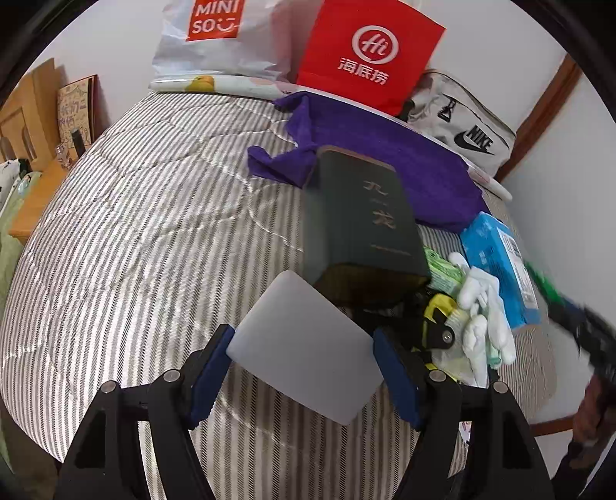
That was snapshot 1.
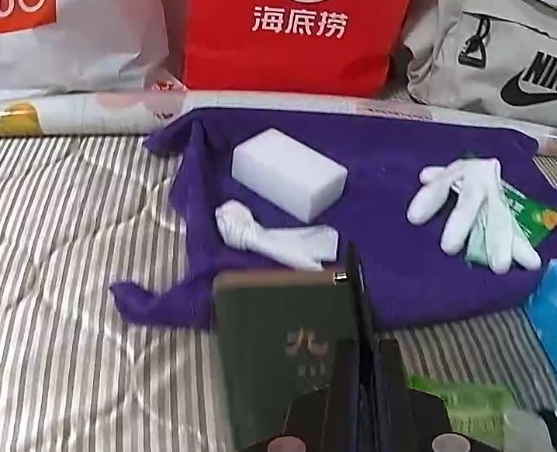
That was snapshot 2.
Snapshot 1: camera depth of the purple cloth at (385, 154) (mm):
325
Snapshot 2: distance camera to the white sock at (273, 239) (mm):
329
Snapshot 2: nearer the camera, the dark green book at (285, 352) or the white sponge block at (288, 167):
dark green book
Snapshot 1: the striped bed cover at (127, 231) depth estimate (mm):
160
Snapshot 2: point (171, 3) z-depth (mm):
462
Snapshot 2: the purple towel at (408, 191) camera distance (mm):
417
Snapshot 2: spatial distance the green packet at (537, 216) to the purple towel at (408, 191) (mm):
123
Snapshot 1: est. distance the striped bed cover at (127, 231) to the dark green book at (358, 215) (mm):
187
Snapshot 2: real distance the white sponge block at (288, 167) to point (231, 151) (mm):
69
